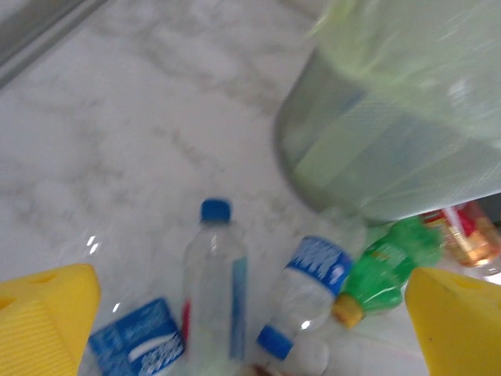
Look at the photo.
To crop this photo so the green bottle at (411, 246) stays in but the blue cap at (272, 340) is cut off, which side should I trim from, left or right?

left

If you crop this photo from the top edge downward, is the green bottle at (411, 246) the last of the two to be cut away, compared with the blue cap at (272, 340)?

no

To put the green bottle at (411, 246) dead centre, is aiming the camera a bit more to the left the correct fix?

no

